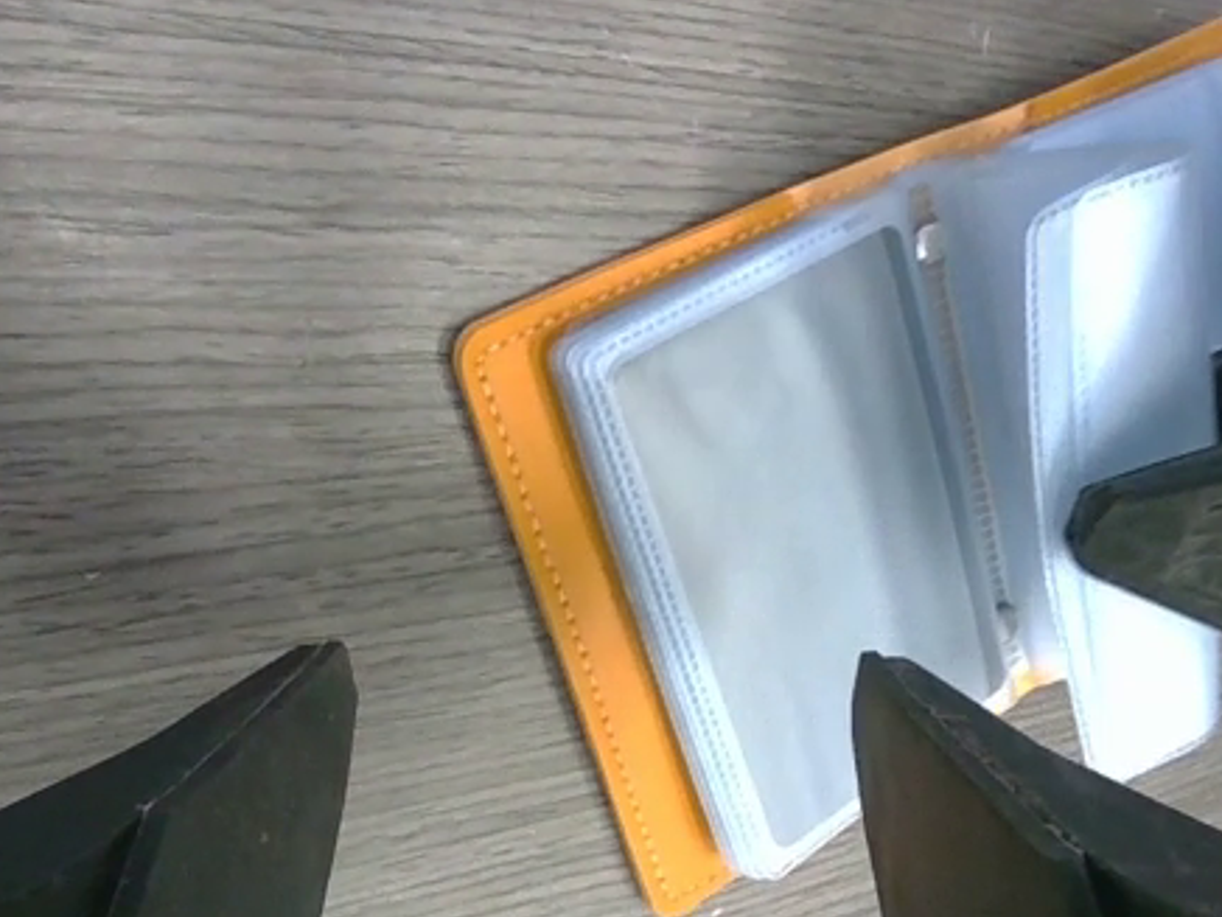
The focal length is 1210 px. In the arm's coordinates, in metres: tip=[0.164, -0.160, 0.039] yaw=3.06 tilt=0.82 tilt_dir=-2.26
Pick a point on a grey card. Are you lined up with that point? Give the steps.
Grey card: pixel (791, 528)
Going straight down, the gripper lands at: (488, 613)
Offset right in the image ≈ 0.047 m
Offset up in the image ≈ 0.009 m
Image right, in the arm's axes = (cos(yaw), sin(yaw)) = (cos(3.06), sin(3.06)) = (-0.997, 0.082)
Image up, in the arm's axes = (-sin(yaw), cos(yaw)) = (-0.082, -0.997)
Move = offset right × image right + offset up × image up = 0.047 × (-0.997, 0.082) + 0.009 × (-0.082, -0.997) = (-0.048, -0.005) m
New position = tip + move = (0.164, -0.160) + (-0.048, -0.005) = (0.116, -0.165) m
Length of the move = √((-0.048)² + (-0.005)²) = 0.048 m
Lined up (within 0.02 m)? 0.048 ≥ 0.02, so no
